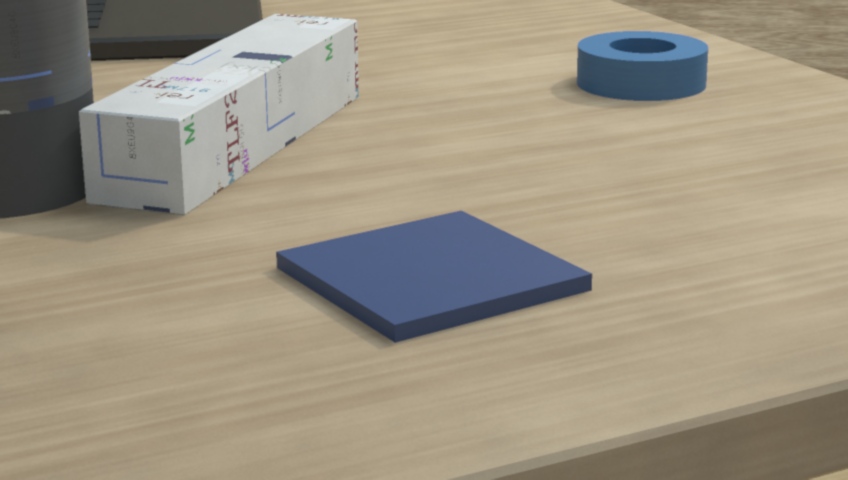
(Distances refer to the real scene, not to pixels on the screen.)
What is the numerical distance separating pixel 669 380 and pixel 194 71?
10.82 inches

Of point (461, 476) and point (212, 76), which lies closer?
point (461, 476)

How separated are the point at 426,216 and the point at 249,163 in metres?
0.090

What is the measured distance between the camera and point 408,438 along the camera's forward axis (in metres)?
0.440

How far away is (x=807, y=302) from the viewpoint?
0.528 m

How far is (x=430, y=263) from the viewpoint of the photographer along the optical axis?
21.49 inches

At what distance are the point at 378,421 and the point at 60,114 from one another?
0.225 m

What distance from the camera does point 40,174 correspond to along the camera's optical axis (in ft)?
2.005

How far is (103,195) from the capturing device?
2.034ft

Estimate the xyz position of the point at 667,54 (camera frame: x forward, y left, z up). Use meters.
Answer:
(0.763, -0.114, 0.087)

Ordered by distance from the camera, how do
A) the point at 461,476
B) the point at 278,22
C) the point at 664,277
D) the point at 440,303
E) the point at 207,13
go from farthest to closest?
the point at 207,13 → the point at 278,22 → the point at 664,277 → the point at 440,303 → the point at 461,476

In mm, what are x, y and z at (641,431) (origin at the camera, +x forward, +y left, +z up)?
(443, -59, -52)

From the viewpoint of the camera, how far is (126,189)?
0.616m

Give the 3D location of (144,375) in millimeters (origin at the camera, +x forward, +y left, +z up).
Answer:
(479, 82, -40)

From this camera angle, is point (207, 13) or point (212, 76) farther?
point (207, 13)

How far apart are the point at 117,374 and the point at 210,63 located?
0.227 metres

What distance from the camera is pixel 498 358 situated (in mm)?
488

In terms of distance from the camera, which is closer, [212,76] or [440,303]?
[440,303]

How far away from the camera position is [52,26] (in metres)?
0.599

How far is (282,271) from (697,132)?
23.4 centimetres

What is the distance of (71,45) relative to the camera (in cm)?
61.0

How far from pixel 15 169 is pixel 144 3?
325mm

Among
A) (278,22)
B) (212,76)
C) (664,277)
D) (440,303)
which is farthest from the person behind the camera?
(278,22)
